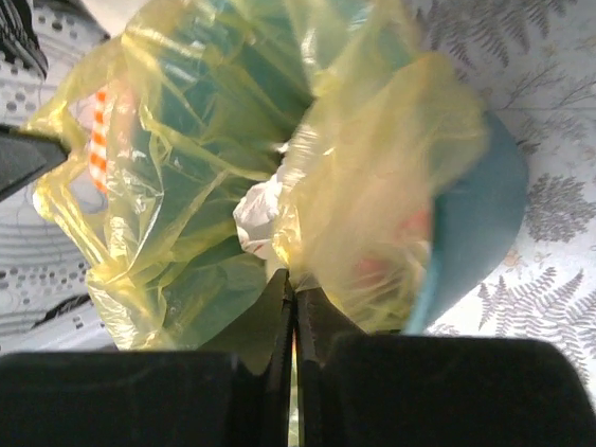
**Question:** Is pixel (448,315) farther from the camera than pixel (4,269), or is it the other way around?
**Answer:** pixel (4,269)

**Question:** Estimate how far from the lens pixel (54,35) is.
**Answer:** roughly 68.2 centimeters

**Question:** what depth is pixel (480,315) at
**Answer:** roughly 41.8 centimeters

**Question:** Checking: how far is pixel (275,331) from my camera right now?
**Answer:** roughly 8.8 centimeters

